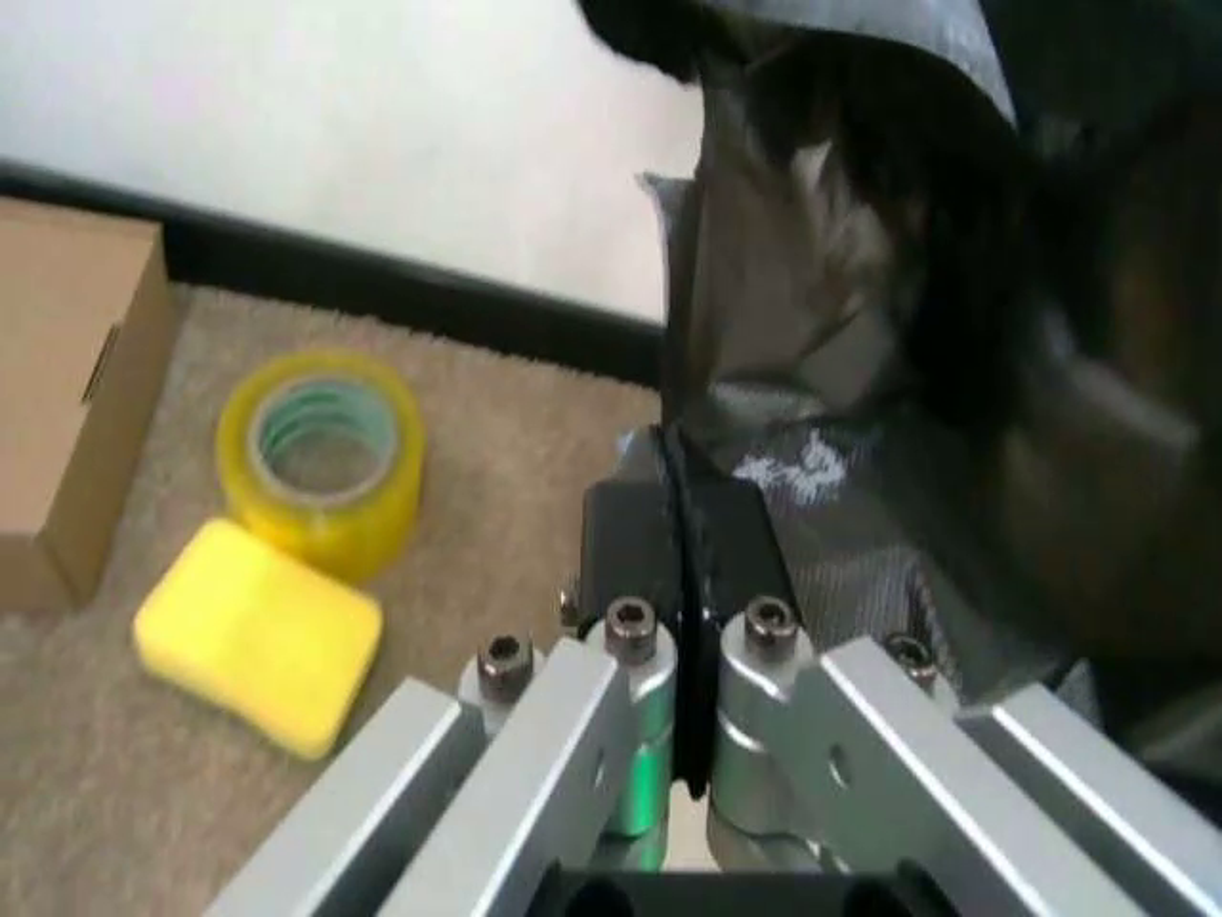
Depth of the yellow sponge at (273, 640) from the viewer? Report lengths in mm. Number only.
332
Could you estimate how far the tape roll at (319, 434) is from the camera? Report lengths in mm. Number only.
426
Along the viewing direction, how far away is the cardboard box at (86, 304)? Report lengths in mm. Number only.
363
